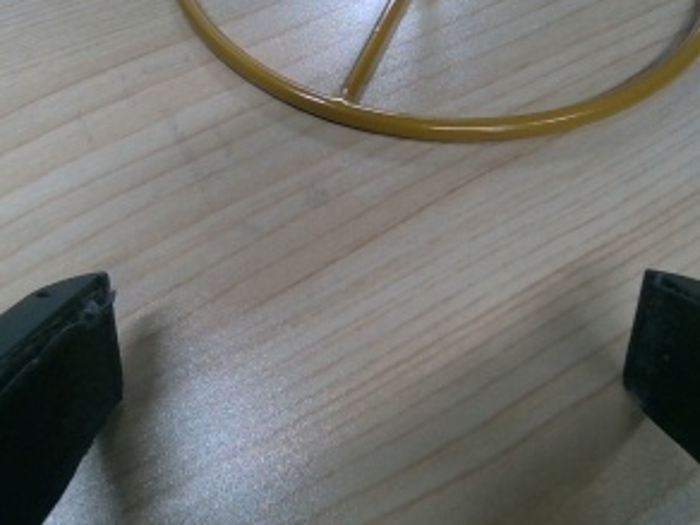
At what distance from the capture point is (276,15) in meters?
0.161

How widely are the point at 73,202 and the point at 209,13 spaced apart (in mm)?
75

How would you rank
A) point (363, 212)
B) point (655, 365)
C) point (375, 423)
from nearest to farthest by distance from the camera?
1. point (655, 365)
2. point (375, 423)
3. point (363, 212)

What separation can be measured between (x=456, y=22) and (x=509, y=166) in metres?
0.054

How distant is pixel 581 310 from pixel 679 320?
4.0cm

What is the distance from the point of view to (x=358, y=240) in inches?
5.04

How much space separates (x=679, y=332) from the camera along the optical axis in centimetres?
8.2

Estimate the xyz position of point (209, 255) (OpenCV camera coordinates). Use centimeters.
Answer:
(-3.4, -0.2, 12.5)

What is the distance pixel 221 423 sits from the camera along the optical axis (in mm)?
108

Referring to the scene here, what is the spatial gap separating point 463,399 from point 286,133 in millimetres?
82

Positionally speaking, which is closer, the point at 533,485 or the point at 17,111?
the point at 533,485

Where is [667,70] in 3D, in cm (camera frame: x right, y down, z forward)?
(8.7, -5.3, 14.8)

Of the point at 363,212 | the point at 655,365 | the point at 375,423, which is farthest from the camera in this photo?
the point at 363,212

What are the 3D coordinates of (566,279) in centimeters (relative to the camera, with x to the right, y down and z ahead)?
(5.1, 0.4, 12.5)

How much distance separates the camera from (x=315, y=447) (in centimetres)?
10.7

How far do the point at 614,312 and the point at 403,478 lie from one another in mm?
61

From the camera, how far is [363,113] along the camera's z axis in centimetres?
13.9

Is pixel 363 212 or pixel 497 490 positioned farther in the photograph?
pixel 363 212

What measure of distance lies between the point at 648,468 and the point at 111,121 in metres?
0.154

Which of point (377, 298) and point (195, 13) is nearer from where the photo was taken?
point (377, 298)

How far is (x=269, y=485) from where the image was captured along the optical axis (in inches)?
4.08

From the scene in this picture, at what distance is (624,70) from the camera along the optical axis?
15.5cm

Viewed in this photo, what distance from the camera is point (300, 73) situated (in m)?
0.151
